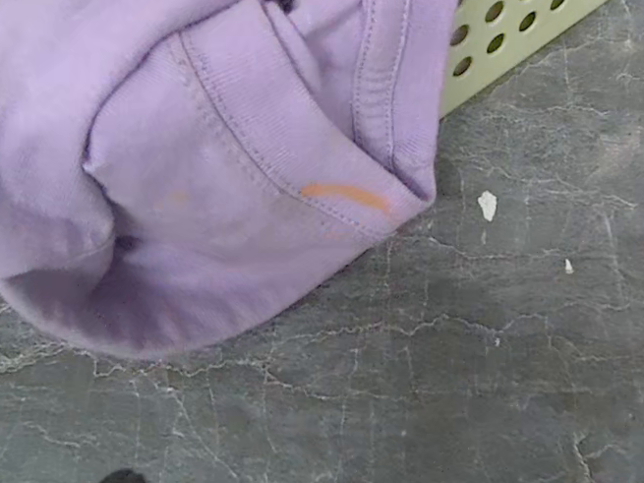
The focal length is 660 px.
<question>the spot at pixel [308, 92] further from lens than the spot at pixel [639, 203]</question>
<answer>Nope</answer>
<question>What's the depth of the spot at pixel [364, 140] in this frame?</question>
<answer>197 mm</answer>
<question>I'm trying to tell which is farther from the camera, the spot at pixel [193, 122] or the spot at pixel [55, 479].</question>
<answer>The spot at pixel [55, 479]</answer>
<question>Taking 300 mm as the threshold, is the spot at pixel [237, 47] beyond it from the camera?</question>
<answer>Nope</answer>
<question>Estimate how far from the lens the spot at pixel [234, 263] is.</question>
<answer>212 mm</answer>
